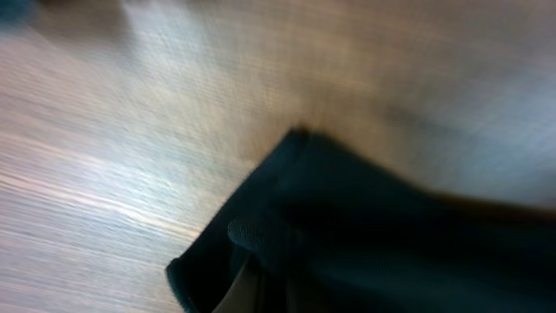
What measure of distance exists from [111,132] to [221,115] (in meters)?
0.058

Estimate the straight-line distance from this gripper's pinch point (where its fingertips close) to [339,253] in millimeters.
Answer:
73

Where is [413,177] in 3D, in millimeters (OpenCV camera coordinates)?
(68, 10, 142)

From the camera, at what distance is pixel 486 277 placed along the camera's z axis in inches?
6.20

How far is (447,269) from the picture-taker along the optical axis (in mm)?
156

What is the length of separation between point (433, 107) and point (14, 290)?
28.1 centimetres

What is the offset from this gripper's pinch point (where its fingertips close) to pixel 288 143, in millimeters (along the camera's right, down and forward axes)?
(6, -40, 43)

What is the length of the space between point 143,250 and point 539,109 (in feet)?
0.718

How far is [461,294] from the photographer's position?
0.161 metres

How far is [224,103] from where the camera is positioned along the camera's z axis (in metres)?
0.133

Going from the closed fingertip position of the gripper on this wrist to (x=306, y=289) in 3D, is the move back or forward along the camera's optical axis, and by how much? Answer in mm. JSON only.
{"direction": "back", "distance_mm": 32}

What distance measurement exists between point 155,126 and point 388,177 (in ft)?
0.391

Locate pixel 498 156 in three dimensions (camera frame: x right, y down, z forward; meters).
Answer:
(0.107, -0.001, 0.135)

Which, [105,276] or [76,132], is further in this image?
[105,276]

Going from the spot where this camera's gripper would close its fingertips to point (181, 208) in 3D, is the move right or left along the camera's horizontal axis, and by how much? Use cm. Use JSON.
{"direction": "left", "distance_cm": 5.3}

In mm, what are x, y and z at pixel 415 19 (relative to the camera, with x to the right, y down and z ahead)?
(56, -57, 115)

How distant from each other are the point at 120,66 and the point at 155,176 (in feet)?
0.186

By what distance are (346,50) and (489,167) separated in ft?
0.303

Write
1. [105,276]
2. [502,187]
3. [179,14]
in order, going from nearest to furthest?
[179,14], [502,187], [105,276]

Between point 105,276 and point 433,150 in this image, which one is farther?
point 105,276

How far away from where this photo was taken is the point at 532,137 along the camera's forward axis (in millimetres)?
131

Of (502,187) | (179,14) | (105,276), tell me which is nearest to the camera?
(179,14)

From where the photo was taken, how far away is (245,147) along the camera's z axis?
14.1 centimetres

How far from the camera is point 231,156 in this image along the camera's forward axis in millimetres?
143

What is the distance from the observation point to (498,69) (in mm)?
120

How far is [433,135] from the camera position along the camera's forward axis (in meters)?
0.133
